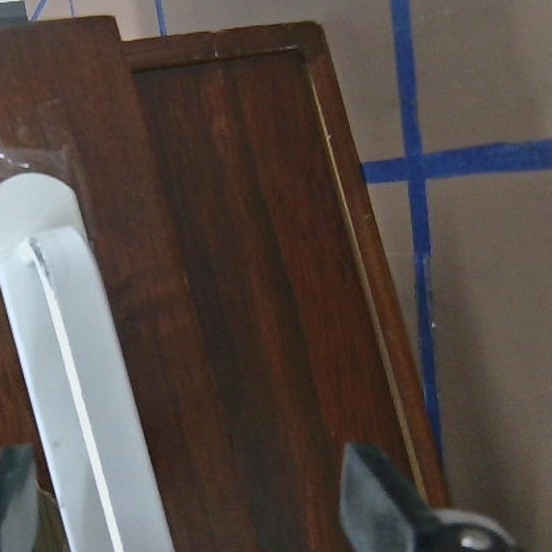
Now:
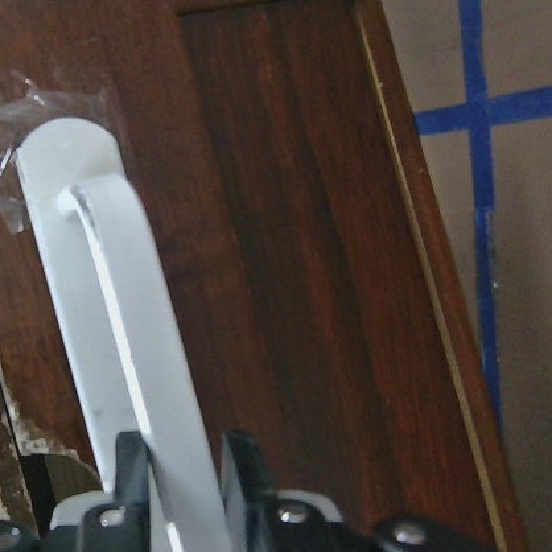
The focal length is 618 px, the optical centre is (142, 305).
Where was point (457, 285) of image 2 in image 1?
[400, 325]
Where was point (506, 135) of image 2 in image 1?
[439, 188]
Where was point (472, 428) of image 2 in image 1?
[413, 460]
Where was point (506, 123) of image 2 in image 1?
[439, 177]
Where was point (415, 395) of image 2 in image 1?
[359, 428]
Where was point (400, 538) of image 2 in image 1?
on the gripper
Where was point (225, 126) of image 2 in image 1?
[181, 173]
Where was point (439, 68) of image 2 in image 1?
[381, 123]
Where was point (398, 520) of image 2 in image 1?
on the gripper
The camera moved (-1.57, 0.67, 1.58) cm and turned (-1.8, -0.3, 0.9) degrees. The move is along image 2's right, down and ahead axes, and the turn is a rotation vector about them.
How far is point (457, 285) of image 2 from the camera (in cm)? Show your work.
Match in image 1: (400, 325)
Lens distortion: small
Without the rotation = (400, 325) rotated by (1.8, 0.3, -0.9) degrees = (404, 302)
Parallax in x = 404 - 457 = -53 px
Pixels from centre = 404 - 142 = 262 px
Depth = (focal length · move right - pixels from centre · move ahead) / parallax = (618 · (-1.57) - 262 · 1.58) / (-53) = (-970.26 - 413.96) / (-53) = -1384.22 / (-53) = 26.1 cm
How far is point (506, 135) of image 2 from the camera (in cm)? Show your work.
Match in image 1: (439, 188)
Lens distortion: small
Without the rotation = (439, 188) rotated by (1.8, 0.3, -0.9) degrees = (443, 163)
Parallax in x = 443 - 506 = -63 px
Pixels from centre = 443 - 142 = 301 px
Depth = (focal length · move right - pixels from centre · move ahead) / parallax = (618 · (-1.57) - 301 · 1.58) / (-63) = (-970.26 - 475.58) / (-63) = -1445.84 / (-63) = 22.9 cm
